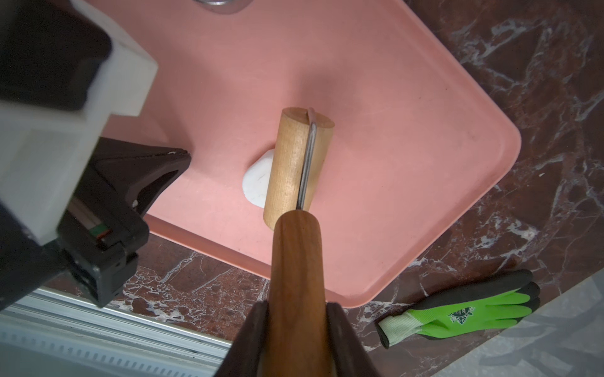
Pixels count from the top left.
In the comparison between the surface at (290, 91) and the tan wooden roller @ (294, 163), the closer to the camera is the tan wooden roller @ (294, 163).
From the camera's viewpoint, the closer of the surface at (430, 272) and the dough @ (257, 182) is the dough @ (257, 182).
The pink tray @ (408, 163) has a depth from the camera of 21.7 centimeters.
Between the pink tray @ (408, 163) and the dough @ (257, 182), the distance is 15.4 centimeters.
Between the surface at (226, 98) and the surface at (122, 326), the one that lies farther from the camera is the surface at (122, 326).
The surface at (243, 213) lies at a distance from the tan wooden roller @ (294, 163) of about 10.6 centimeters.
